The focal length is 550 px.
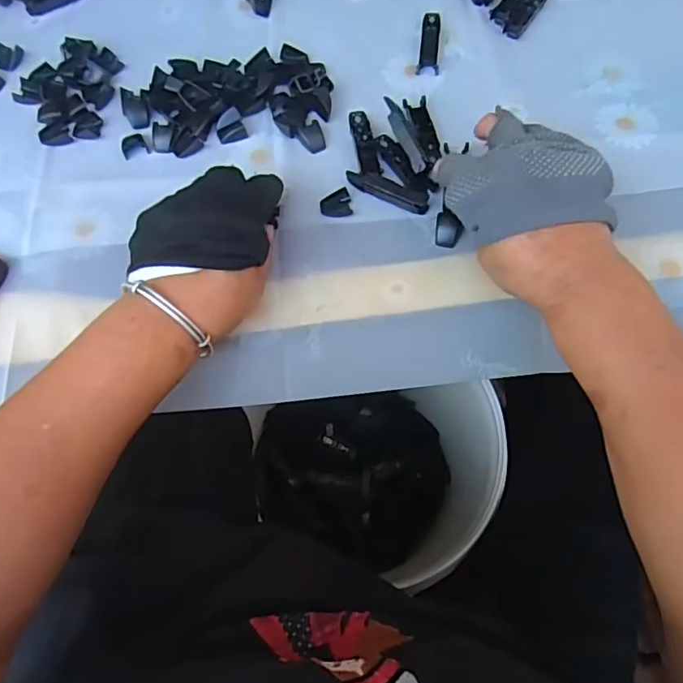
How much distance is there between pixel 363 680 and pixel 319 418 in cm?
51.3

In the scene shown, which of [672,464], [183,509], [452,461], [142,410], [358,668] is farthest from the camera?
[452,461]

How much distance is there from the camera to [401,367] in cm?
38.0

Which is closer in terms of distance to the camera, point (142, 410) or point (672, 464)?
point (672, 464)

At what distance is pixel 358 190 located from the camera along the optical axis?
407mm

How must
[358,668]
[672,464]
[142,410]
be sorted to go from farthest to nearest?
1. [142,410]
2. [672,464]
3. [358,668]

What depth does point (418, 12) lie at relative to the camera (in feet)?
1.578

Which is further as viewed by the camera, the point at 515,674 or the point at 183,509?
the point at 183,509

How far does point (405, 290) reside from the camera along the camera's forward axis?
380mm

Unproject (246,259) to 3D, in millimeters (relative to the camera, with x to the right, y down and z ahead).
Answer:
(-57, -50, 333)

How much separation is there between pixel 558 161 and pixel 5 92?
0.437m

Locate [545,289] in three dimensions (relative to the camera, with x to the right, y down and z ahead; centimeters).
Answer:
(12.0, -3.0, 32.3)

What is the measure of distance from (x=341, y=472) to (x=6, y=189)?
469 mm

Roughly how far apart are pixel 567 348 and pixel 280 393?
18.4cm

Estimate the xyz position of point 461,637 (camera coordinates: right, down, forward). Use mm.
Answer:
(65, 158, 297)

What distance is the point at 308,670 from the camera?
236mm

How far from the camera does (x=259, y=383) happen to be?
37.2 cm

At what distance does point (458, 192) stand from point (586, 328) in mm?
116

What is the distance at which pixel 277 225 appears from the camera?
404 millimetres

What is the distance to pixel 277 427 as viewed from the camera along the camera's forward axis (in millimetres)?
726

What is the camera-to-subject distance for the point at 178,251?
0.327 metres

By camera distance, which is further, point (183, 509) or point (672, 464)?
point (183, 509)

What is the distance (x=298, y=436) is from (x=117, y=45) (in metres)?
0.474
